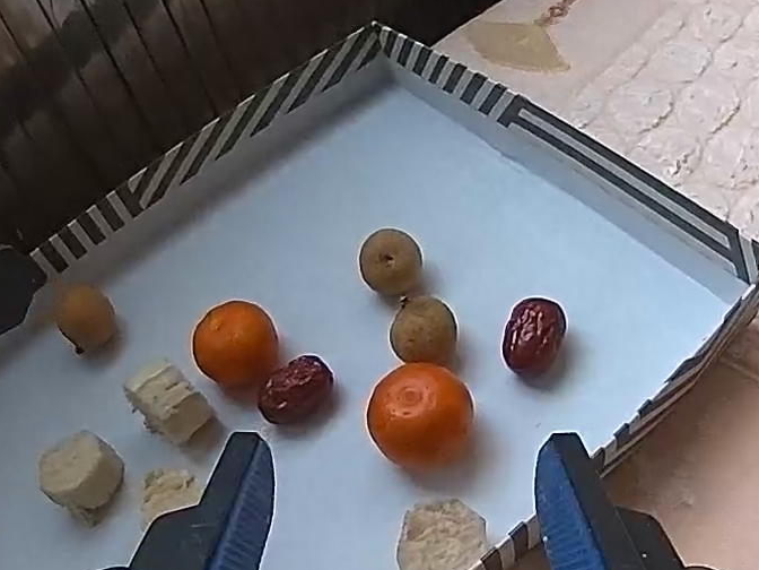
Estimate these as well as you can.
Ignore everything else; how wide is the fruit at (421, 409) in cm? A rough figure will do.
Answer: about 3 centimeters
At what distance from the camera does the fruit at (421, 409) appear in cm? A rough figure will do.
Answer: about 21 centimeters
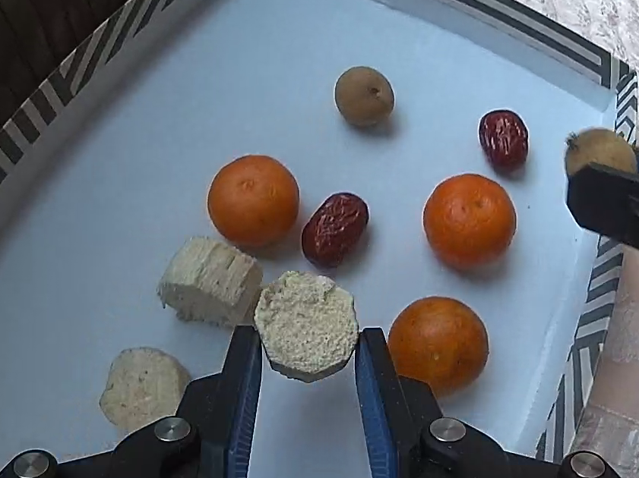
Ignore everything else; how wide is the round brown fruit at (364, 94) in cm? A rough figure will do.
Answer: about 2 centimeters
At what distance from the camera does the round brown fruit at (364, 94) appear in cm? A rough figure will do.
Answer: about 18 centimeters
